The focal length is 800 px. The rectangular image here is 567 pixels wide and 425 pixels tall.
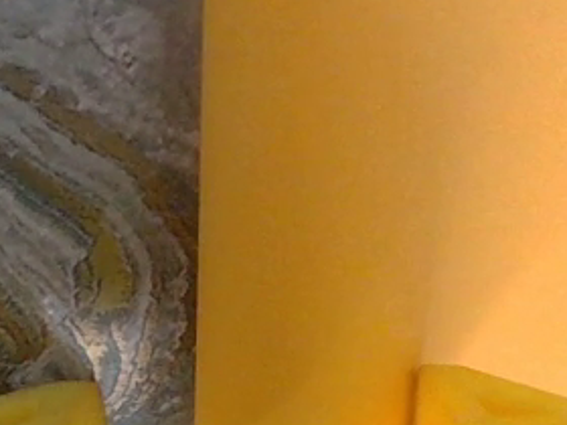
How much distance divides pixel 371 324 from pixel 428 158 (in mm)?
22

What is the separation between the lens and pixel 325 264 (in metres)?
0.09

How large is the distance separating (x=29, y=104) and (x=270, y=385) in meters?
0.04

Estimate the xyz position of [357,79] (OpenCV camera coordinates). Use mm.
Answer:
(8, -14, 82)

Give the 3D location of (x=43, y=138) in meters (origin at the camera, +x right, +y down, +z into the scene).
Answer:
(-0.023, -0.007, 0.076)

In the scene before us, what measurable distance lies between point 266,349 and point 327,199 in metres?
0.02

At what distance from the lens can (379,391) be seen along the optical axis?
0.10 metres

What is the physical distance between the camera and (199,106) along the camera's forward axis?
83 mm

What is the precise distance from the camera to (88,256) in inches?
3.34

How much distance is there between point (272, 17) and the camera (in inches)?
2.97

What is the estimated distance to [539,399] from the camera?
0.08 metres

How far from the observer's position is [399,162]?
0.294 feet

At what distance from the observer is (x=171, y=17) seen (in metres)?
0.08

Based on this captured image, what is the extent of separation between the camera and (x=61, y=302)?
8.6cm

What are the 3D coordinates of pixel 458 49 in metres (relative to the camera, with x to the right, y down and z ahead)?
(0.019, -0.018, 0.086)

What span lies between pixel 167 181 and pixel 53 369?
2.5 centimetres

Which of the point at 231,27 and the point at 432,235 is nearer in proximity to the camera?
the point at 231,27
